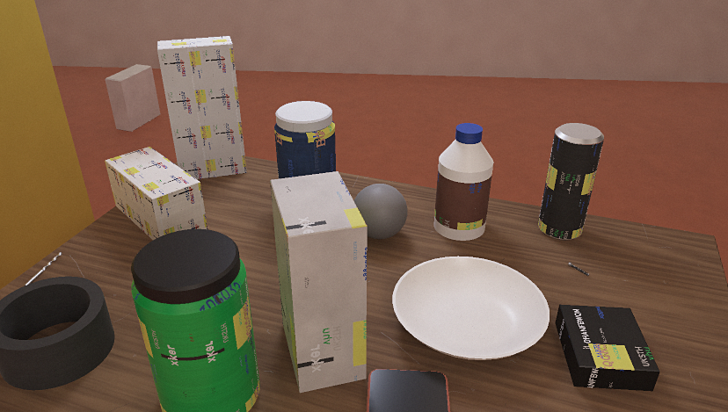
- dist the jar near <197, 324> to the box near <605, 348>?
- My estimate is 35.2 cm.
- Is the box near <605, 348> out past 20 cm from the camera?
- Yes
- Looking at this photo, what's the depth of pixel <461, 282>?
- 63.3 cm or so.
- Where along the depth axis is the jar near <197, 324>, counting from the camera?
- That's 41.8 cm.
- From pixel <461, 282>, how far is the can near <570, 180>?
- About 17.5 cm.
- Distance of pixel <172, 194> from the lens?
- Pixel <172, 194> sits about 68.1 cm away.
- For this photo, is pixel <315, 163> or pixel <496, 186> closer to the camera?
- Pixel <315, 163> is closest.
